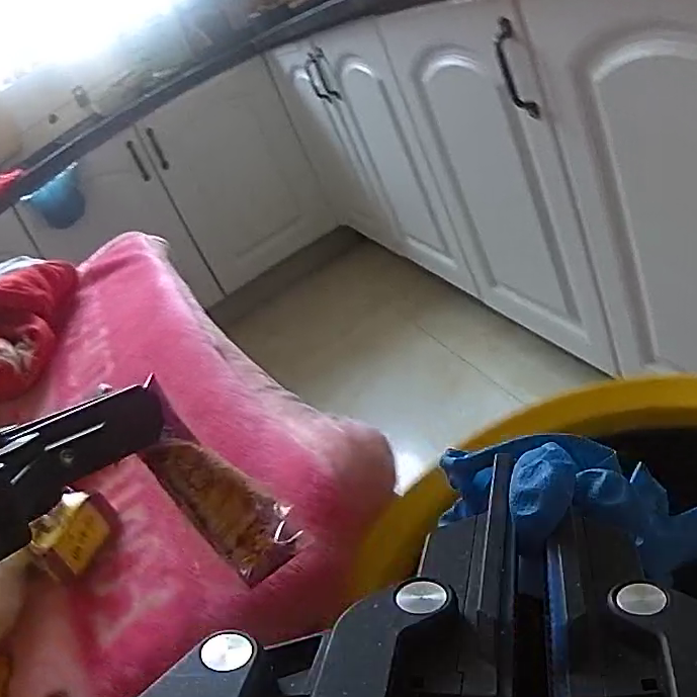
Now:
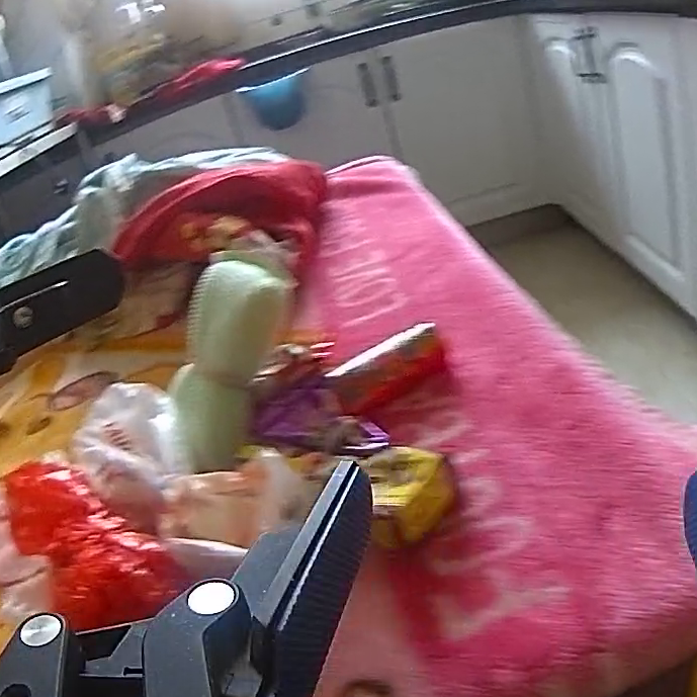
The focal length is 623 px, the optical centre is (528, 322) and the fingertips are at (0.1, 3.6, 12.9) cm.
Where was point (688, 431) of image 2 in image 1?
[312, 423]
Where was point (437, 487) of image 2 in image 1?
[90, 523]
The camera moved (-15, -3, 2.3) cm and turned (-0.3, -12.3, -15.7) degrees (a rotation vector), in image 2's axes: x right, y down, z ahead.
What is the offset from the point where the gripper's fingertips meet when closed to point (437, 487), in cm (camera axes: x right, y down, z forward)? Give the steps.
Same point in image 1: (90, 523)
Lens distortion: too large to triangulate
Estimated depth: about 27.7 cm
Right of the camera: about -4.2 cm
Down from the camera: about 7.6 cm
Offset = (right, down, depth) - fingertips = (-4.2, 7.6, 27.7) - (0.1, 3.6, 12.9) = (-4.3, 4.0, 14.8) cm
Between the fingers? no
